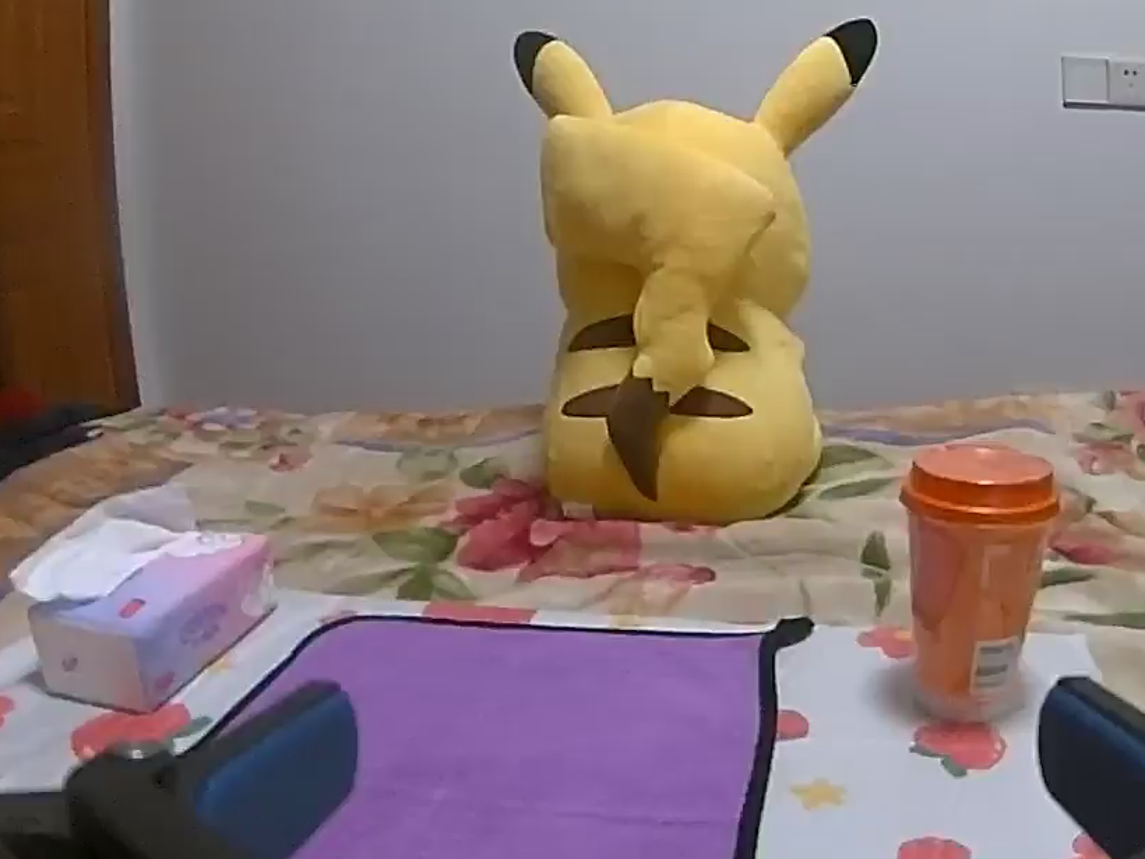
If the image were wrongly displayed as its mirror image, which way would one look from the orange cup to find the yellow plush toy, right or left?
right
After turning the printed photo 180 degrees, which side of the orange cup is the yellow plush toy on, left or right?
right
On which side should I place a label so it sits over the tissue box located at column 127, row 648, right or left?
left
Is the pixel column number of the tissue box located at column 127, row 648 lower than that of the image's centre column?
yes
